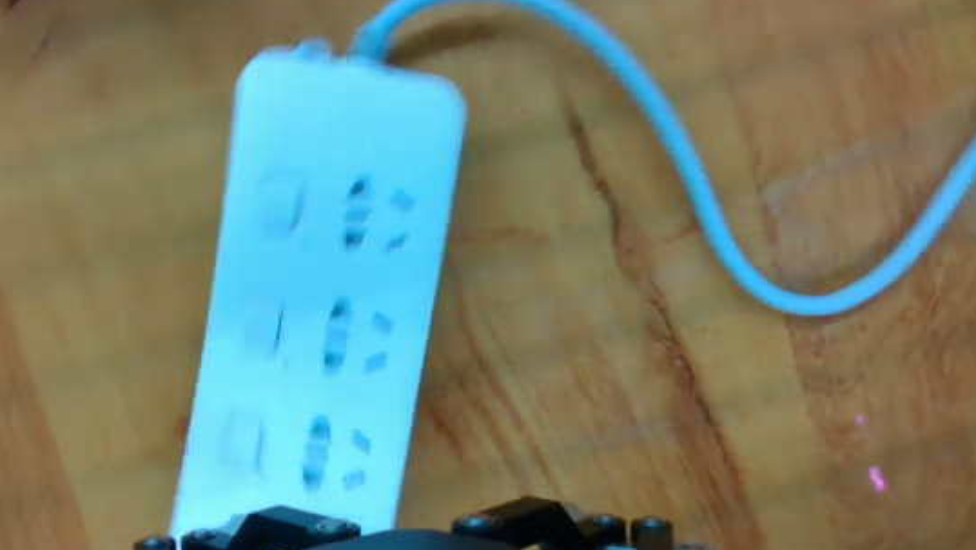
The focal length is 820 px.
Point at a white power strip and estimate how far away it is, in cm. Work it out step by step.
Location: (351, 124)
Endpoints: (212, 286), (430, 318)
Apparent span = √((430 − 212)² + (318 − 286)²) = 220 px
Actual span ≈ 7.3 cm
Depth = focal length × actual span ÷ apparent span = 820 × 7.3 ÷ 220 = 27.2 cm
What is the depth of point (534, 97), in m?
0.299
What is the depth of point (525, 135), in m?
0.301
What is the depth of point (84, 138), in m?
0.291
